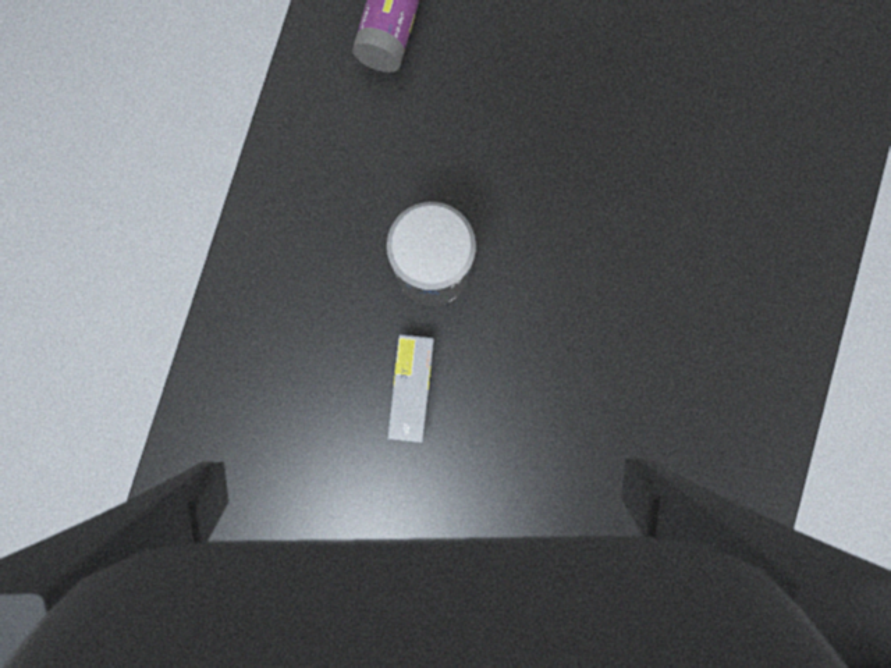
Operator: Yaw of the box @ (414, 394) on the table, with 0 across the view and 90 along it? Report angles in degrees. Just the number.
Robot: 84
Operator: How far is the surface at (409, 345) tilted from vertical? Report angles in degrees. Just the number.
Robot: 90
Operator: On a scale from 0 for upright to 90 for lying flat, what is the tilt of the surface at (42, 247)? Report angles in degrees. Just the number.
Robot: 90
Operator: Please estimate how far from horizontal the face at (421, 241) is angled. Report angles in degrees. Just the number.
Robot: 0
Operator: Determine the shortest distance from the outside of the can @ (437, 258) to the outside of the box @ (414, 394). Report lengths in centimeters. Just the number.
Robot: 3.1
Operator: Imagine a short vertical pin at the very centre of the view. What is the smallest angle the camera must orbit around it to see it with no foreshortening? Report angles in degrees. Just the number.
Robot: 86
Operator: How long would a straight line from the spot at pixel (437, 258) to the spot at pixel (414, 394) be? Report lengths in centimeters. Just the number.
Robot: 13.9
